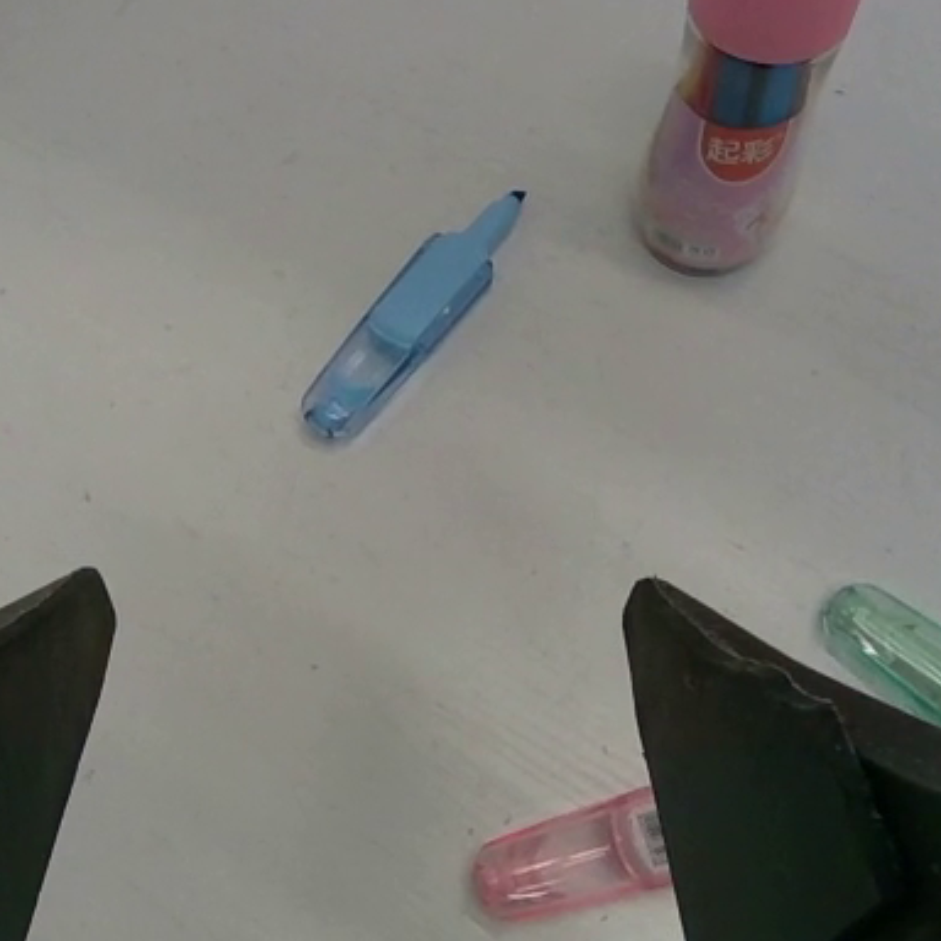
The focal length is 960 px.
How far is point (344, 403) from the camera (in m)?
0.310
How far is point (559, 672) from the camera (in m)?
0.280
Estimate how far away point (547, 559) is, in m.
0.294
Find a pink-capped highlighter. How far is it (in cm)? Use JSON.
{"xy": [596, 854], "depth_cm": 25.2}
